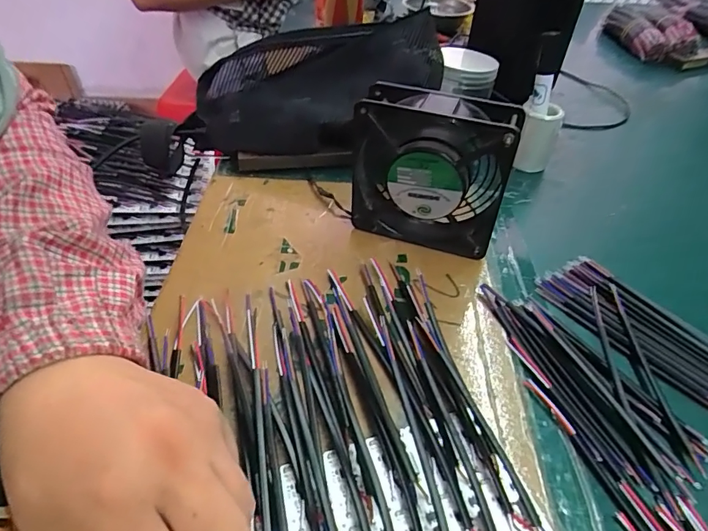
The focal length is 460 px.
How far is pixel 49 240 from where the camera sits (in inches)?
9.51

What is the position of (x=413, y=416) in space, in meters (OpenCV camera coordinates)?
(0.037, 0.094, 0.283)

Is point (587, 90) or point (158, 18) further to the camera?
point (158, 18)

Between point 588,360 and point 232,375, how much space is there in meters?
0.239

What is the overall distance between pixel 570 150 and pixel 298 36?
334 mm

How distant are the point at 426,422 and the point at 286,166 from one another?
30.0 centimetres

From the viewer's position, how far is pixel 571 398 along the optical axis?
29.5 centimetres

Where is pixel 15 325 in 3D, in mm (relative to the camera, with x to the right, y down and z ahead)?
(-157, 28, 212)

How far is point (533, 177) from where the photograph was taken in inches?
19.32

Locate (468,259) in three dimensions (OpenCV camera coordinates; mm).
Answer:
(97, -5, 387)

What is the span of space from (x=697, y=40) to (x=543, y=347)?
0.663 metres

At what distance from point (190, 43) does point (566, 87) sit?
2.887 feet

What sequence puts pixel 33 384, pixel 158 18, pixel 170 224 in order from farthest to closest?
pixel 158 18
pixel 170 224
pixel 33 384

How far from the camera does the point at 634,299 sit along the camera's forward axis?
1.141 feet

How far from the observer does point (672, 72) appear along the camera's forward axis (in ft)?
2.269

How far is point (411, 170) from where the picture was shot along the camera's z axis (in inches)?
13.89

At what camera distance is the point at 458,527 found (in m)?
0.239

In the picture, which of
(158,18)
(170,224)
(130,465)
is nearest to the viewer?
(130,465)

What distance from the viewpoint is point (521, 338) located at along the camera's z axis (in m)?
0.329

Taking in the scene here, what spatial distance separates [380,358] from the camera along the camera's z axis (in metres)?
0.314

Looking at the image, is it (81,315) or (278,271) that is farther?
(278,271)

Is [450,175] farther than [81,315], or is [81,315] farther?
[450,175]

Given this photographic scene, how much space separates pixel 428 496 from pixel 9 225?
10.67 inches
